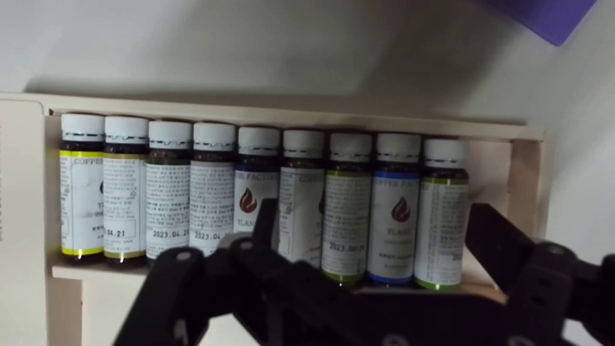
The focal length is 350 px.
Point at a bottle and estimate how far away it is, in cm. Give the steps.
Pixel: (398, 145)
Opposite edges: (389, 285), (399, 133)
Size in pixels = sqrt((399 - 389)^2 + (285 - 133)^2) = 152 px
Actual size ≈ 7.5 cm
Distance from the camera = focal length * actual size / size in pixels = 350 * 7.5 / 152 = 17.3 cm
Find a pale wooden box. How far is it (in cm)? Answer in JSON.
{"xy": [43, 287], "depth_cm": 18.9}
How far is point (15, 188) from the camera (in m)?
0.18
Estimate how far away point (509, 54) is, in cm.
18.5
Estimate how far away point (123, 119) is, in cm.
18.1
